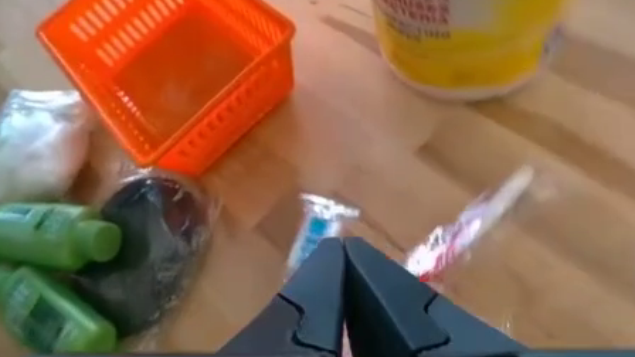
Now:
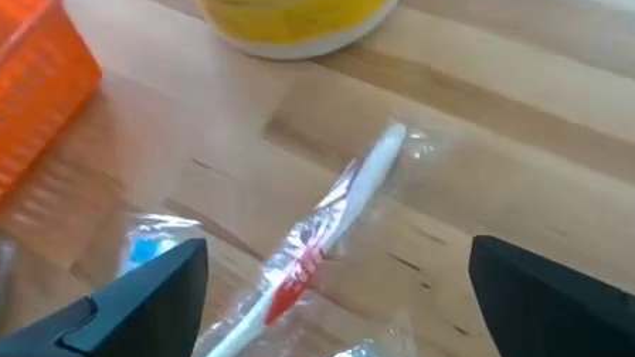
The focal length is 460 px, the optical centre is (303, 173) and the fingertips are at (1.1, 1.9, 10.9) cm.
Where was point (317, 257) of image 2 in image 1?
[449, 258]
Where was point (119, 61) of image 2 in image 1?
[305, 76]
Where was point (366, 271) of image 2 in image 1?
[485, 276]
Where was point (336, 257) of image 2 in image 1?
[463, 261]
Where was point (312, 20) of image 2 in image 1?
[472, 76]
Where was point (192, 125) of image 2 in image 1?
[359, 136]
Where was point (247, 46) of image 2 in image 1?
[416, 85]
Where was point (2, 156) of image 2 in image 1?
[222, 137]
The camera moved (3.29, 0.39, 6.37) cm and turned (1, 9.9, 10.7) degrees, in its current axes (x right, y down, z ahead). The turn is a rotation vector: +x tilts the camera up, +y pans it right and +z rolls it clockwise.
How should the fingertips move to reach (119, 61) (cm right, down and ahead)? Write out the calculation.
In image 1: (305, 76)
Lens distortion: small
Without the rotation = (305, 76) rotated by (-1, -9.9, -10.7) degrees = (208, 92)
Parallax in x = 208 − 119 = 89 px
Pixels from centre = 208 − 303 = -95 px
Depth = (focal length × move right − pixels from centre × move ahead) / parallax = (460 × 3.29 − (-95) × 6.37) / 89 = (1513.4 − (-605.15)) / 89 = 2118.55 / 89 = 23.8 cm
Right of the camera = (x − centre x) × depth / focal length = (119 − 303) × 23.8 / 460 = -9.5 cm
Down from the camera = (y − centre y) × depth / focal length = (61 − 173) × 23.8 / 460 = -5.8 cm
Offset = (right, down, depth) − fingertips = (-9.5, -5.8, 23.8) − (1.1, 1.9, 10.9) = (-10.6, -7.7, 12.9) cm
Is that point where the fingertips would close? no
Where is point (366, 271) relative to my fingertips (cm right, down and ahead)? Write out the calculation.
In image 1: (485, 276)
Lens distortion: small
Without the rotation = (485, 276) rotated by (-1, -9.9, -10.7) degrees = (415, 252)
Parallax in x = 415 − 366 = 49 px
Pixels from centre = 415 − 303 = 112 px
Depth = (focal length × move right − pixels from centre × move ahead) / parallax = (460 × 3.29 − 112 × 6.37) / 49 = (1513.4 − 713.44) / 49 = 799.96 / 49 = 16.3 cm
Right of the camera = (x − centre x) × depth / focal length = (366 − 303) × 16.3 / 460 = 2.2 cm
Down from the camera = (y − centre y) × depth / focal length = (271 − 173) × 16.3 / 460 = 3.5 cm
Offset = (right, down, depth) − fingertips = (2.2, 3.5, 16.3) − (1.1, 1.9, 10.9) = (1.1, 1.6, 5.4) cm
Is that point where the fingertips would close? no
